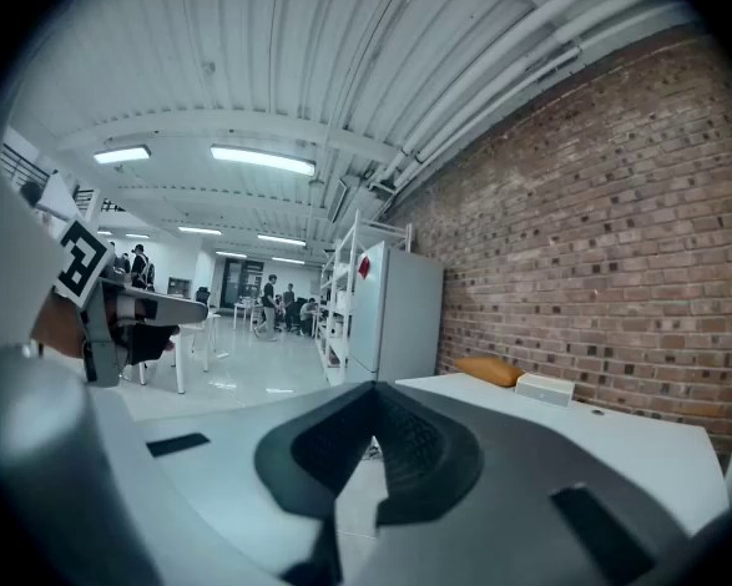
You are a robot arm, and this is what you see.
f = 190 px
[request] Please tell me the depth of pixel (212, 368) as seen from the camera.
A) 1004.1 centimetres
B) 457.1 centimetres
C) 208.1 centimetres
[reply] C
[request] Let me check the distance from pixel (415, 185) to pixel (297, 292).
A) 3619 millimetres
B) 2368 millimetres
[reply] A
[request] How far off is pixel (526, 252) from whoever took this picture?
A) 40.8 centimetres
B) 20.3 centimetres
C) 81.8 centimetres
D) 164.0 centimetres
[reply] C
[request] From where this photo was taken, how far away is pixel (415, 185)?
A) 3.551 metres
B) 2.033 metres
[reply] B
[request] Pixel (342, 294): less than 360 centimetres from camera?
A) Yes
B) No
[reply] A
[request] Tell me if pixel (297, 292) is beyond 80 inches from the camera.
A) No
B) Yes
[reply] B
